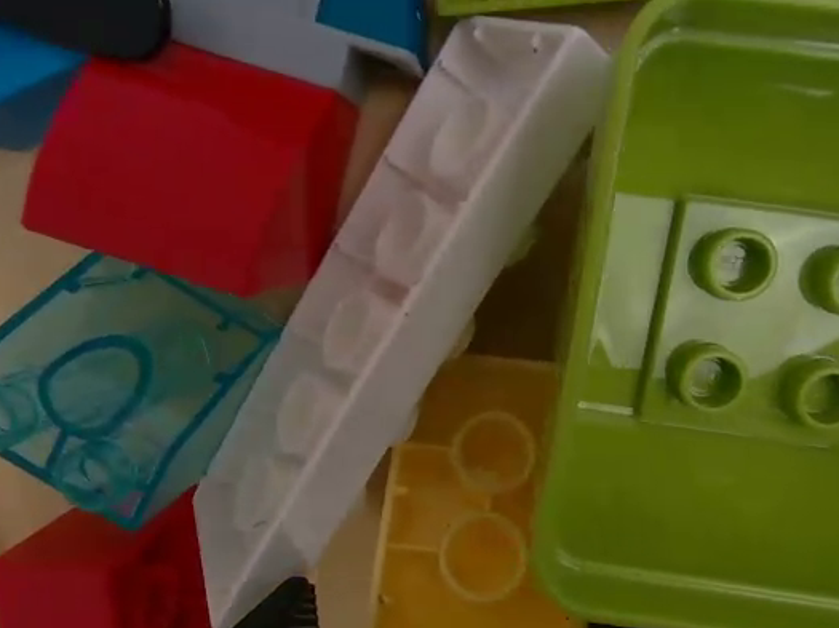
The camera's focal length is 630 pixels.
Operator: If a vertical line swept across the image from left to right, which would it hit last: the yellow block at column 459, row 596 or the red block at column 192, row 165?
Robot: The yellow block
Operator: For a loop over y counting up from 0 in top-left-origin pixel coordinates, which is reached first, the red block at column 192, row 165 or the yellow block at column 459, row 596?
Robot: The red block
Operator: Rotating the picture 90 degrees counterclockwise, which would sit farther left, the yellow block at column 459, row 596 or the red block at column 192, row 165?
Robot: The red block
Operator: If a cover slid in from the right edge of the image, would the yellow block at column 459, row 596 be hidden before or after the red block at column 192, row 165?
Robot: Before
